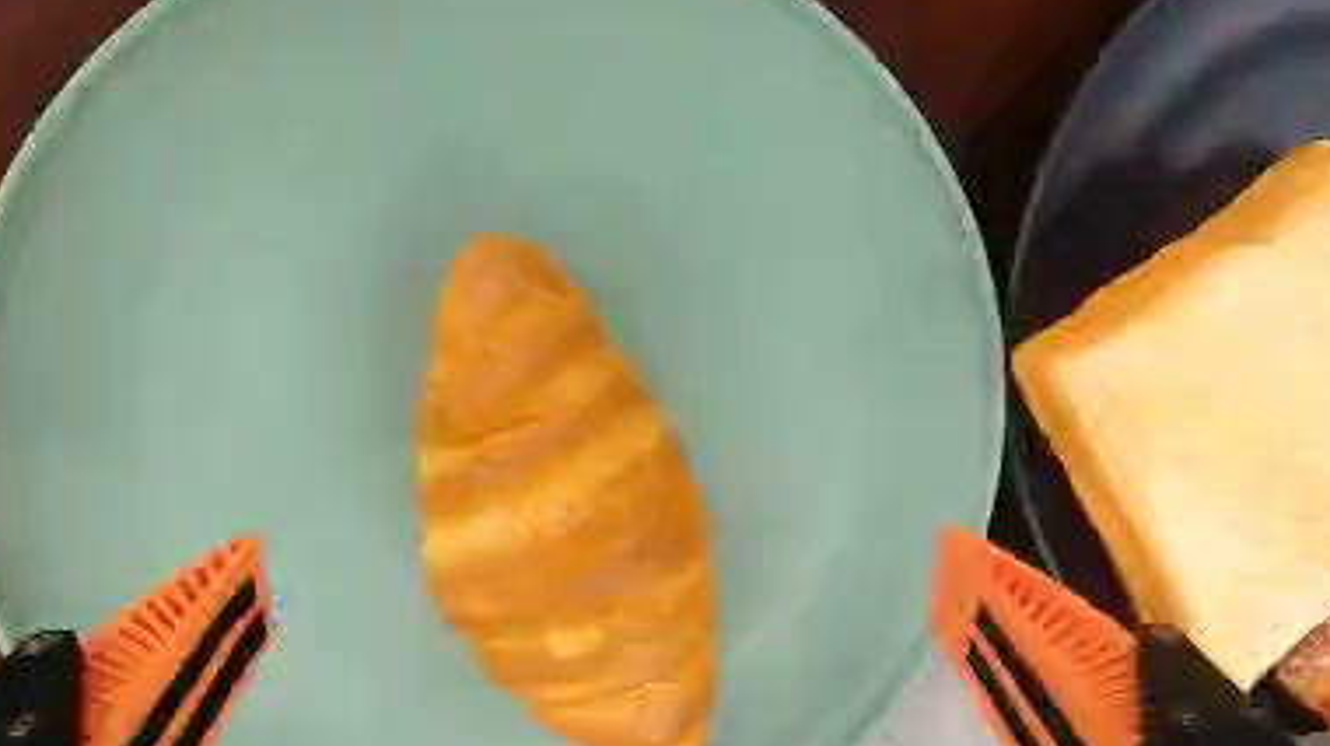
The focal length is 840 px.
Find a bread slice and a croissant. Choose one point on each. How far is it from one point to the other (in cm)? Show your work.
Bread slice: pixel (1268, 401), depth ~ 21.5 cm
Croissant: pixel (561, 509), depth ~ 17.8 cm
Offset in the image plane ~ 18.2 cm
Depth offset = 21.5 - 17.8 = 3.7 cm
Total distance = sqrt(offset in the image plane**2 + depth offset**2) = sqrt(18.2**2 + 3.7**2) = 18.6 cm
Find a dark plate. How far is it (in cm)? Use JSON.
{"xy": [1163, 71], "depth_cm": 23.3}
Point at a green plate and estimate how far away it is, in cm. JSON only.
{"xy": [148, 215], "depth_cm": 18.9}
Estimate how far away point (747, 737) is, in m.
0.230
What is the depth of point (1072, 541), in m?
0.240
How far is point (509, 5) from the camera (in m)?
0.197
